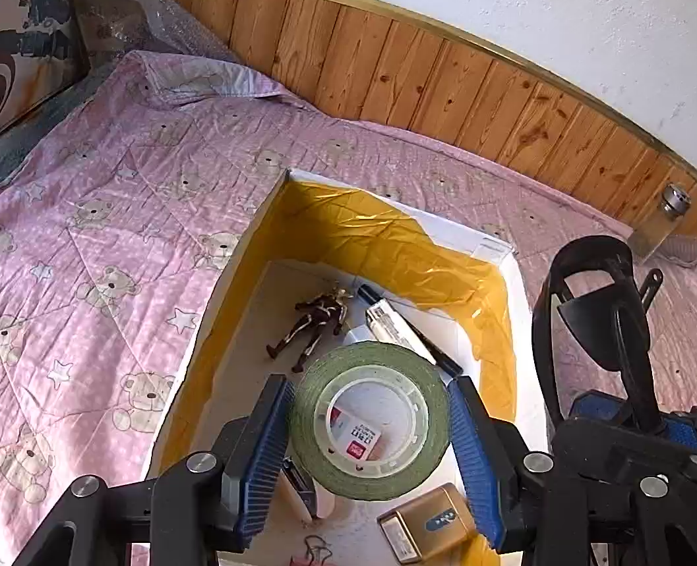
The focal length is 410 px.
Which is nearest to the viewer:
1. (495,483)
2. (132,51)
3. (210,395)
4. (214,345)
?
(495,483)

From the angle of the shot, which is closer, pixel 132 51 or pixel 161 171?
pixel 161 171

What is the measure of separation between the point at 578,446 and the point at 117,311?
372mm

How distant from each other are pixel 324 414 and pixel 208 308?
5.72 inches

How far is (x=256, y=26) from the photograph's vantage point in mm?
603

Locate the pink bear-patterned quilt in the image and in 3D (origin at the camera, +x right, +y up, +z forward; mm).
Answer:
(39, 306), at (-301, -23, 310)

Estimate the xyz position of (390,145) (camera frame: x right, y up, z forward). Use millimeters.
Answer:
(72, 240, 679)

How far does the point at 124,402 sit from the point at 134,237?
19.3 cm

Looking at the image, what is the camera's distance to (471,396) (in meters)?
0.10

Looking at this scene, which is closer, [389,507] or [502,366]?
[389,507]

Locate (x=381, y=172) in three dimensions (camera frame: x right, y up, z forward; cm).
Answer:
(5.0, 17.1, 61.1)

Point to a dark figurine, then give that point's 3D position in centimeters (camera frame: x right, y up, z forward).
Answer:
(312, 325), at (-3.4, -4.0, 38.0)

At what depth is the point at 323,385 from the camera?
0.378 ft

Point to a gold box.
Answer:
(426,522)

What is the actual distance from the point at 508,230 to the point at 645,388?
54.2 centimetres

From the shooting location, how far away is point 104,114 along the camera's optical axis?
1.659ft

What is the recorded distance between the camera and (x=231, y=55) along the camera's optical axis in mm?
631

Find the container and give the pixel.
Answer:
(508,288)

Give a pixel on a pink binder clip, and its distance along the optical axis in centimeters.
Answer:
[312, 559], 24.6 centimeters

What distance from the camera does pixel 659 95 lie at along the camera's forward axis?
1.794 feet

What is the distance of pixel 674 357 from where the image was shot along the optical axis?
520 millimetres

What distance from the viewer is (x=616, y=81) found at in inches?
22.01
